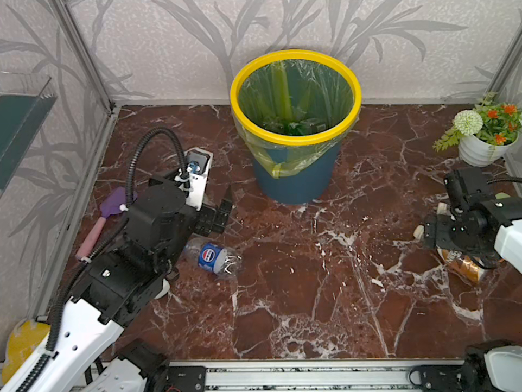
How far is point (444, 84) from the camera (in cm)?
125.3
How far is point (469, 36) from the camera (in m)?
1.12
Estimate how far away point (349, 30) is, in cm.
109.8
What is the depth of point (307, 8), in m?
1.05
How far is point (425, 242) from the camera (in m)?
0.79
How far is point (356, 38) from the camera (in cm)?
112.4
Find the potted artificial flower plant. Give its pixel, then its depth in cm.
(481, 133), 99.9 cm
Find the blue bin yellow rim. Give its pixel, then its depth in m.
(292, 109), 1.036 m
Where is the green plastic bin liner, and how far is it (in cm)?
(294, 97), 100.9 cm
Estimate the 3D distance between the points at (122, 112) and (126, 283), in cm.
84.3
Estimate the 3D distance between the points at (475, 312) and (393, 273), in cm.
17.8
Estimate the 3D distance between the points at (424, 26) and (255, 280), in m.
0.79
